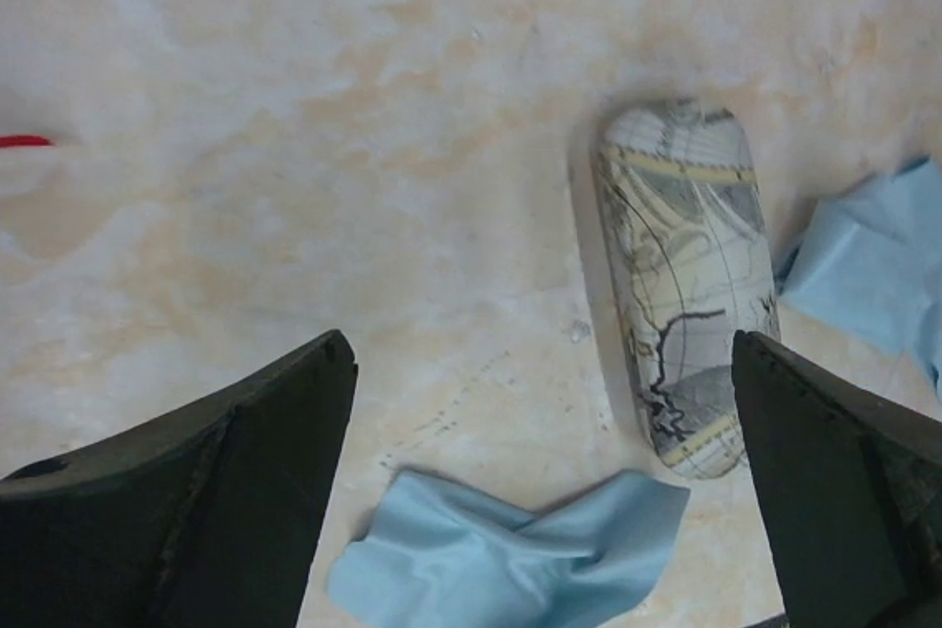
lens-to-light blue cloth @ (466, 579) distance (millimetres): 269
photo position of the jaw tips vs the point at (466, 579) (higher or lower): higher
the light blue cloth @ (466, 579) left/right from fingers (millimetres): 31 left
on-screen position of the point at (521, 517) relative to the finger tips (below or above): below
